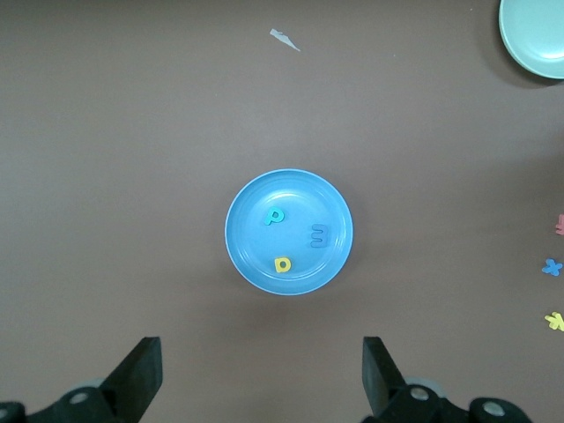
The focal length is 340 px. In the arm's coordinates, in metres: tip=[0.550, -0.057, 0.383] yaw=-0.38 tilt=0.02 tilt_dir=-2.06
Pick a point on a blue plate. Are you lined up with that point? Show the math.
Blue plate: at (288, 222)
Going straight down, the gripper lands at: (279, 227)
Offset right in the image ≈ 0.015 m
Offset up in the image ≈ 0.008 m
Image right, in the arm's axes = (cos(yaw), sin(yaw)) = (cos(-0.38), sin(-0.38)) = (0.929, -0.371)
Image up, in the arm's axes = (-sin(yaw), cos(yaw)) = (0.371, 0.929)
Move = offset right · image right + offset up · image up = 0.015 · (0.929, -0.371) + 0.008 · (0.371, 0.929) = (0.017, 0.002) m
Target = tip + move = (0.550, -0.057) + (0.017, 0.002) = (0.567, -0.055) m
Length of the move = √(0.017² + 0.002²) = 0.017 m
Lined up (within 0.02 m)? 0.017 < 0.02, so yes
